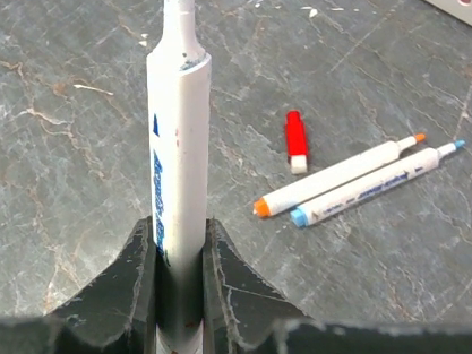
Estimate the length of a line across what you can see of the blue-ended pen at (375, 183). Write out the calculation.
True size ≈ 11.3 cm
Edge pixels: (293, 221), (463, 143)
Apparent size = √((463 − 293)² + (221 − 143)²) = 187 px
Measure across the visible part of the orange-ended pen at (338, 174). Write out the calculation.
True size ≈ 9.7 cm
Edge pixels: (254, 212), (401, 147)
Apparent size = √((401 − 254)² + (212 − 147)²) = 161 px
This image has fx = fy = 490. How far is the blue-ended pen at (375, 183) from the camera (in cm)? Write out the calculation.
Distance from the camera = focal length × true size ÷ apparent size = 490 × 11.3 ÷ 187 = 29.6 cm
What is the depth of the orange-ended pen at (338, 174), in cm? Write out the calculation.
Distance from the camera = focal length × true size ÷ apparent size = 490 × 9.7 ÷ 161 = 29.5 cm
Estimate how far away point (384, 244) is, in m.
0.280
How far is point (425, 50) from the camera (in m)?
0.327
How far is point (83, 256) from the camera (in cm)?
31.3
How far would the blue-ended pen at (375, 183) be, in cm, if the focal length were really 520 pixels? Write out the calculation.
Distance from the camera = focal length × true size ÷ apparent size = 520 × 11.3 ÷ 187 = 31.4 cm
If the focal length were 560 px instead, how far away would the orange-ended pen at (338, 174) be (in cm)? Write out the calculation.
Distance from the camera = focal length × true size ÷ apparent size = 560 × 9.7 ÷ 161 = 33.7 cm
